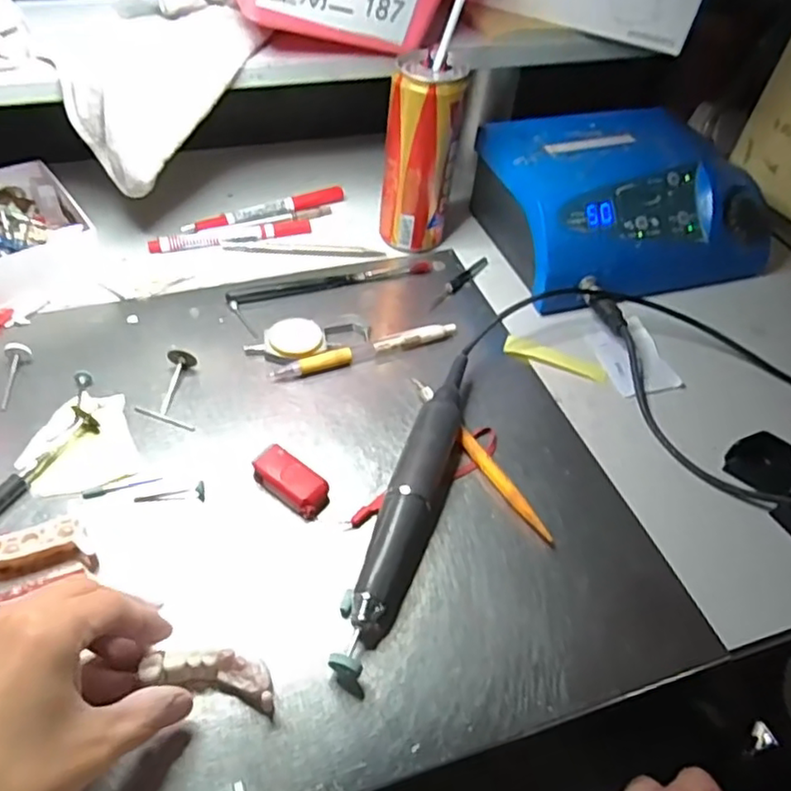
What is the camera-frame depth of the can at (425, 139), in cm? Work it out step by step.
Edges: (430, 49), (399, 250)
True span across the view ≈ 16.1 cm
Span in the image = sqrt((430 - 399)^2 + (250 - 49)^2) = 203 px
Focal length ≈ 640 px
Distance from the camera = focal length * true span / span in the image = 640 * 16.1 / 203 = 50.8 cm
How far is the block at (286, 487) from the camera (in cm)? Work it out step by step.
Edges: (257, 455), (325, 507)
True span across the view ≈ 5.0 cm
Span in the image = sqrt((325 - 257)^2 + (507 - 455)^2) = 86 px
Distance from the camera = focal length * true span / span in the image = 640 * 5.0 / 86 = 37.2 cm
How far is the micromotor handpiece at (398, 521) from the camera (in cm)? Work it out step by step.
Edges: (467, 356), (341, 685)
True span across the view ≈ 20.5 cm
Span in the image = sqrt((467 - 341)^2 + (685 - 356)^2) = 352 px
Distance from the camera = focal length * true span / span in the image = 640 * 20.5 / 352 = 37.3 cm
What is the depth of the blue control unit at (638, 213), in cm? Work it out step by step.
Edges: (474, 217), (758, 190)
True span across the view ≈ 24.3 cm
Span in the image = sqrt((758 - 474)^2 + (217 - 190)^2) = 285 px
Distance from the camera = focal length * true span / span in the image = 640 * 24.3 / 285 = 54.6 cm
